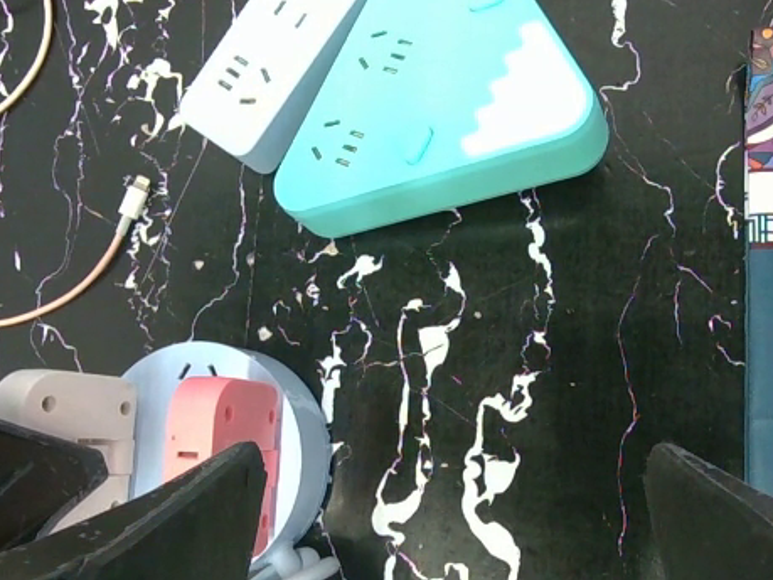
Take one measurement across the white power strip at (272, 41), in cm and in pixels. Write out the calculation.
Real size ~ 4.9 cm
Edges: (234, 20), (327, 71)
Size in pixels = sqrt((327 - 234)**2 + (71 - 20)**2) = 106 px
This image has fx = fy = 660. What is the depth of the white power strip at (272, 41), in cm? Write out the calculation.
Distance from the camera = focal length * real size / size in pixels = 660 * 4.9 / 106 = 30.5 cm
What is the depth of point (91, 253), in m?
0.32
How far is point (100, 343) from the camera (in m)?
0.32
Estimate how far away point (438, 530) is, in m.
0.28
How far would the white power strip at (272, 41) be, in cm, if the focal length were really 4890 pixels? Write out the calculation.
Distance from the camera = focal length * real size / size in pixels = 4890 * 4.9 / 106 = 226.0 cm
